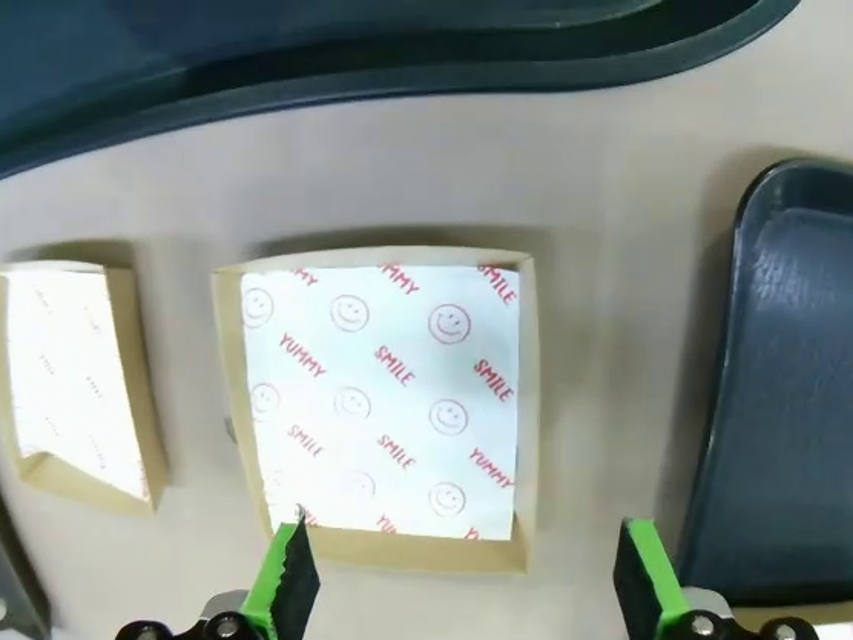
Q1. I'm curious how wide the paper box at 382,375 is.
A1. Approx. 14 cm.

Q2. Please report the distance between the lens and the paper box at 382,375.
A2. Approx. 25 cm.

